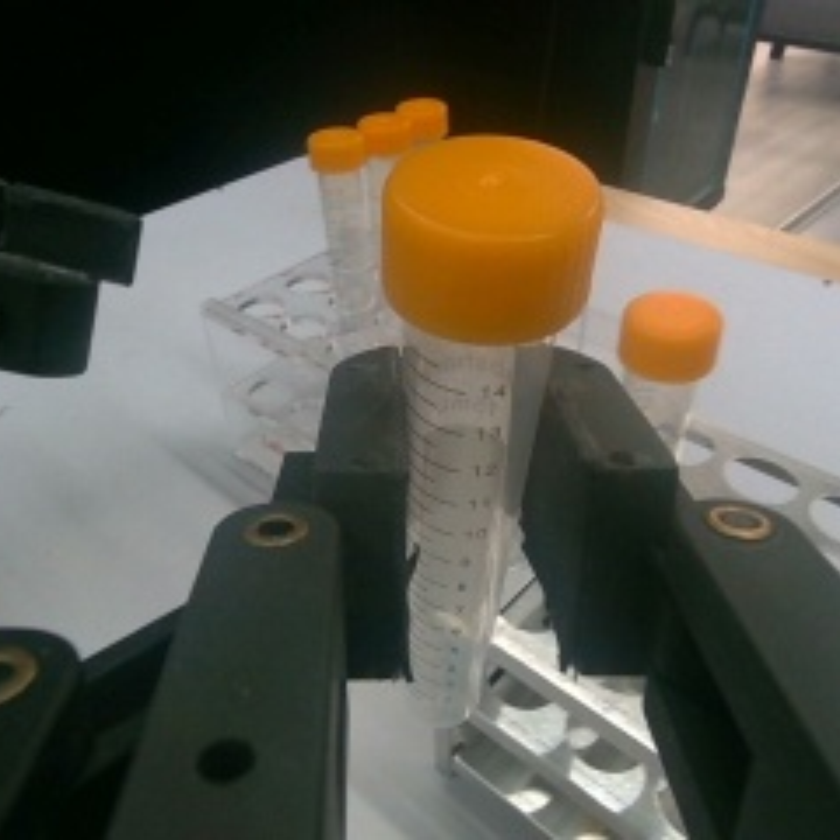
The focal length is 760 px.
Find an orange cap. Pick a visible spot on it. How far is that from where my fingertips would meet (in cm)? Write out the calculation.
Where the fingertips would meet: pixel (469, 464), depth ≈ 11.2 cm
Orange cap: pixel (488, 197), depth ≈ 6.2 cm
Forward = object depth - fingertip depth = 6.2 - 11.2 = -5.0 cm
Right of the fingertips ≈ -0.2 cm
Down from the fingertips ≈ -2.5 cm
Straight-line distance = sqrt(forward^2 + right^2 + down^2) = sqrt((-5.0)^2 + (-0.2)^2 + (-2.5)^2) = 5.6 cm
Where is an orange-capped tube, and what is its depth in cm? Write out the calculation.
Pixel: (670, 320)
Opposite edges: (620, 350), (702, 381)
Span in pixels = sqrt((702 - 620)^2 + (381 - 350)^2) = 88 px
True span ≈ 1.8 cm
Distance from the camera = focal length * true span / span in pixels = 760 * 1.8 / 88 = 15.5 cm
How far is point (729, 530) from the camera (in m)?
0.073
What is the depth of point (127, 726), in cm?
6.6
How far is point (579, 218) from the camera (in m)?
0.061
